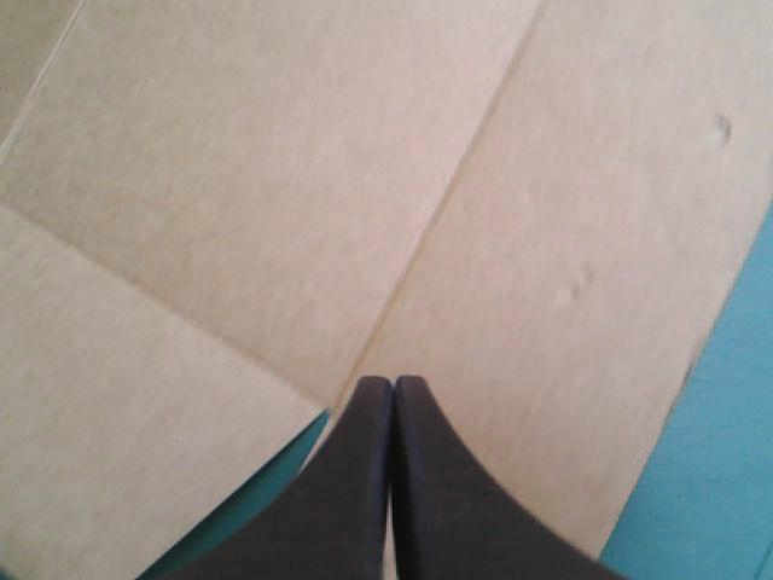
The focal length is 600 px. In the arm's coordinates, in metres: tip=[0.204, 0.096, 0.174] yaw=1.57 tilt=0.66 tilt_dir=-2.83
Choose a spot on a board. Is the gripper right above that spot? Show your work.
Board: at (240, 181)
Where the gripper would land: (447, 420)
Error right in the picture: about -0.084 m
Error up in the picture: about 0.094 m
Picture right, in the arm's axes = (cos(yaw), sin(yaw)) = (cos(1.57), sin(1.57)) = (0.001, 1.000)
Picture up, in the arm's axes = (-sin(yaw), cos(yaw)) = (-1.000, 0.001)
Move = error right * picture right + error up * picture up = -0.084 * (0.001, 1.000) + 0.094 * (-1.000, 0.001) = (-0.094, -0.084) m
Target = tip + move = (0.204, 0.096) + (-0.094, -0.084) = (0.110, 0.012) m
Distance to move = sqrt((-0.094)^2 + (-0.084)^2) = 0.126 m
Lined up (within 0.02 m)? 0.126 >= 0.02, so no
